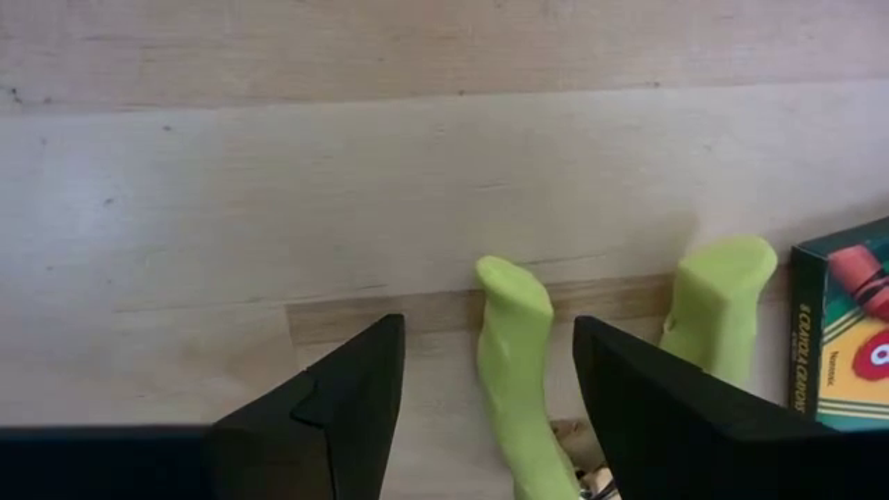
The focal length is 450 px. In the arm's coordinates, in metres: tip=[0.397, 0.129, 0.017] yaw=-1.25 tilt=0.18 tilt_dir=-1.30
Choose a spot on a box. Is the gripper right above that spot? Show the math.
Box: at (841, 261)
Going straight down, the gripper lands at: (489, 332)
Error right in the picture: about 0.080 m
Error up in the picture: about 0.019 m
Picture right, in the arm's axes = (cos(yaw), sin(yaw)) = (cos(-1.25), sin(-1.25)) = (0.315, -0.949)
Picture up, in the arm's axes = (-sin(yaw), cos(yaw)) = (0.949, 0.315)
Move = error right * picture right + error up * picture up = 0.080 * (0.315, -0.949) + 0.019 * (0.949, 0.315) = (0.043, -0.070) m
Target = tip + move = (0.397, 0.129) + (0.043, -0.070) = (0.440, 0.059) m
Distance to move = sqrt(0.043^2 + (-0.070)^2) = 0.082 m
Lined up (within 0.02 m)? 0.082 >= 0.02, so no
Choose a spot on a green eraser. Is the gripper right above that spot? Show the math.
Green eraser: at (724, 272)
Going straight down, the gripper lands at: (489, 332)
Error right in the picture: about 0.046 m
Error up in the picture: about 0.019 m
Picture right, in the arm's axes = (cos(yaw), sin(yaw)) = (cos(-1.25), sin(-1.25)) = (0.315, -0.949)
Picture up, in the arm's axes = (-sin(yaw), cos(yaw)) = (0.949, 0.315)
Move = error right * picture right + error up * picture up = 0.046 * (0.315, -0.949) + 0.019 * (0.949, 0.315) = (0.033, -0.038) m
Target = tip + move = (0.397, 0.129) + (0.033, -0.038) = (0.430, 0.091) m
Distance to move = sqrt(0.033^2 + (-0.038)^2) = 0.050 m
Lined up (within 0.02 m)? 0.050 >= 0.02, so no
